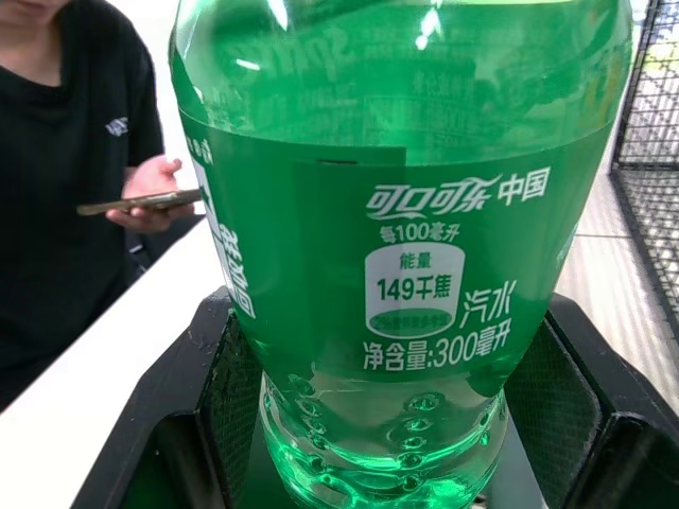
What depth does the camera see the spot at (x=145, y=86) at (m)?
Answer:
0.661
Check the photo: how much farther is the spot at (x=49, y=87) than the spot at (x=647, y=303) (m)?
Answer:
0.272
Need depth of the spot at (x=579, y=452) from the camera. (in m)
Answer:
0.062
How far is the spot at (x=651, y=308) from me, looking through this camera (m)?
Answer:
0.245
